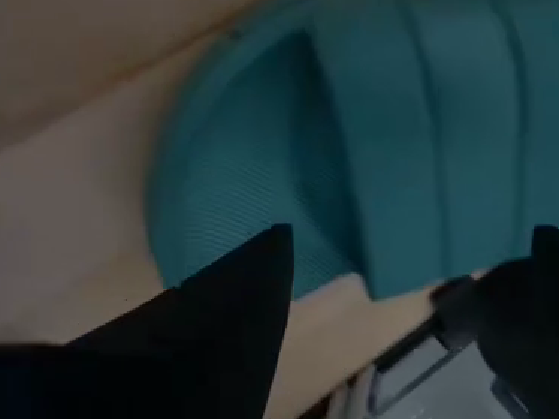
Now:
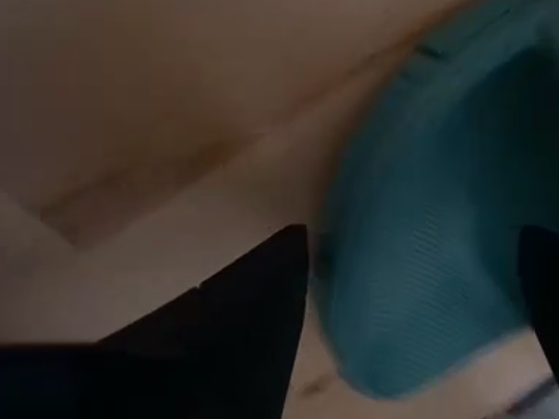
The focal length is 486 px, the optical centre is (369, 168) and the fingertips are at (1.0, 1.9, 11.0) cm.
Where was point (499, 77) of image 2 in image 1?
[276, 53]
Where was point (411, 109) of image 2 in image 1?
[213, 74]
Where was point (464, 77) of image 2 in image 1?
[250, 51]
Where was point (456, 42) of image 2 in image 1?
[251, 26]
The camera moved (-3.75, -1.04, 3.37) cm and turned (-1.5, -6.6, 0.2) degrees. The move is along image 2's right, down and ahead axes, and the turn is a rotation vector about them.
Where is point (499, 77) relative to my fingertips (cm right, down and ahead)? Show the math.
Same point in image 1: (276, 53)
Lens distortion: small
Without the rotation = (276, 53) rotated by (1.5, 6.6, -0.2) degrees = (332, 42)
Shift in x = 332 − 499 = -167 px
Pixels from centre = 332 − 369 = -37 px
Depth = (focal length × move right − pixels from centre × move ahead) / shift = (486 × (-3.75) − (-37) × 3.37) / (-167) = (-1822.5 − (-124.69)) / (-167) = -1697.81 / (-167) = 10.2 cm
Right of the camera = (x − centre x) × depth / focal length = (499 − 369) × 10.2 / 486 = 2.7 cm
Down from the camera = (y − centre y) × depth / focal length = (77 − 168) × 10.2 / 486 = -1.9 cm
Offset = (right, down, depth) − fingertips = (2.7, -1.9, 10.2) − (1.0, 1.9, 11.0) = (1.7, -3.8, -0.8) cm
Would the fingertips close on that exact spot? no
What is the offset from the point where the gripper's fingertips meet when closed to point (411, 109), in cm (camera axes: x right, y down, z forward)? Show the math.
Same point in image 1: (213, 74)
Lens distortion: small
Without the rotation = (213, 74) rotated by (1.5, 6.6, -0.2) degrees = (272, 64)
Shift in x = 272 − 411 = -139 px
Pixels from centre = 272 − 369 = -97 px
Depth = (focal length × move right − pixels from centre × move ahead) / shift = (486 × (-3.75) − (-97) × 3.37) / (-139) = (-1822.5 − (-326.89)) / (-139) = -1495.61 / (-139) = 10.8 cm
Right of the camera = (x − centre x) × depth / focal length = (411 − 369) × 10.8 / 486 = 0.9 cm
Down from the camera = (y − centre y) × depth / focal length = (109 − 168) × 10.8 / 486 = -1.3 cm
Offset = (right, down, depth) − fingertips = (0.9, -1.3, 10.8) − (1.0, 1.9, 11.0) = (-0.1, -3.2, -0.2) cm
Would the fingertips close on that exact spot? no
